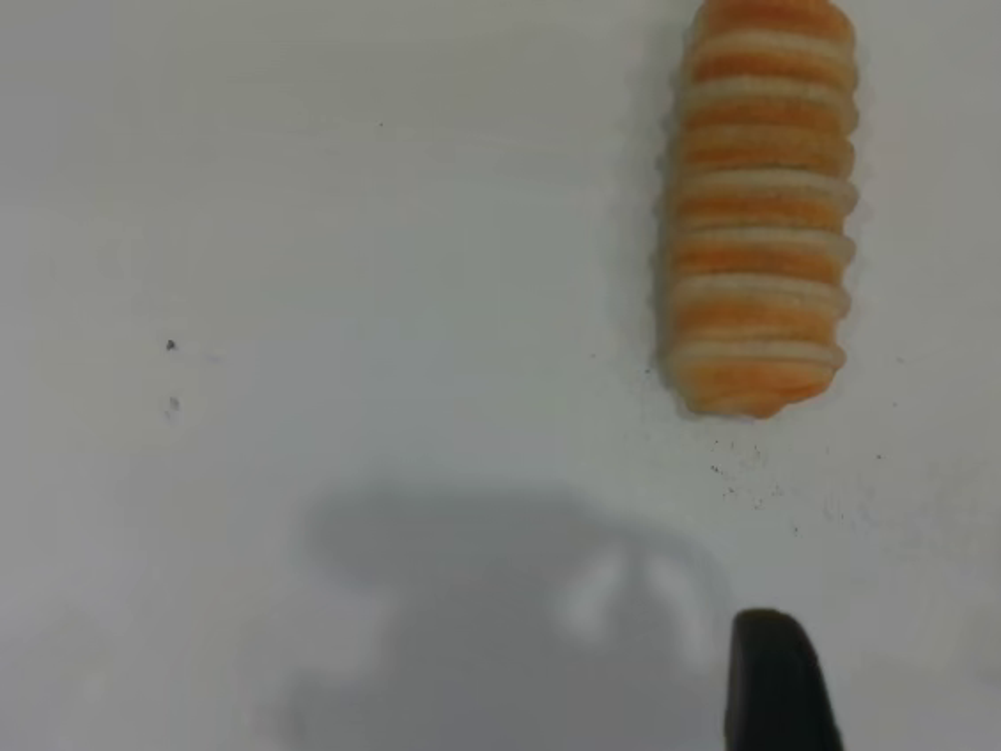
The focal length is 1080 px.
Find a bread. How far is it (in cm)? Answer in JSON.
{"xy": [762, 199], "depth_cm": 32.7}
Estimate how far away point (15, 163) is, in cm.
35.4
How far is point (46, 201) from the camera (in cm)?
35.3
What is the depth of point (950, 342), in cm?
37.2
